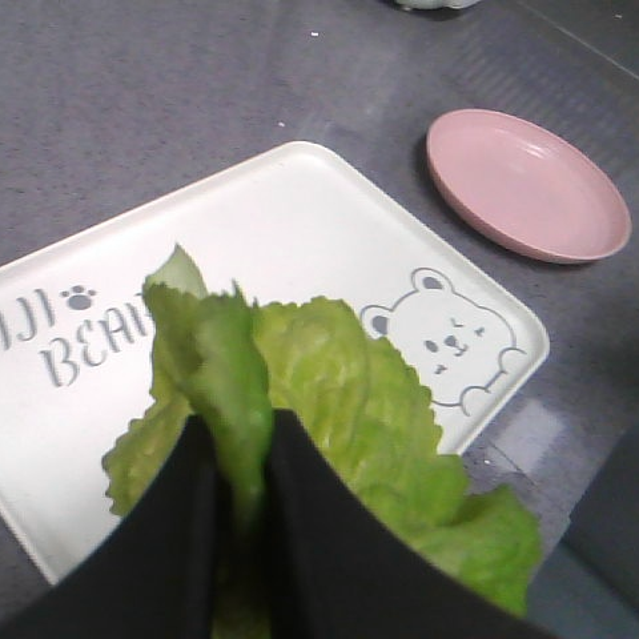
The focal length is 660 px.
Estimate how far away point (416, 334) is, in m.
0.470
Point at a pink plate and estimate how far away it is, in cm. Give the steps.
Location: (514, 180)
Opposite edges: (428, 140), (627, 239)
Apparent size = √((627 − 428)² + (239 − 140)²) = 222 px
True size ≈ 19.2 cm
Distance from the camera = focal length × true size / apparent size = 660 × 19.2 / 222 = 57.1 cm
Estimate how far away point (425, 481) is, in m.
0.144
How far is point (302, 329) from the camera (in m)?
0.145
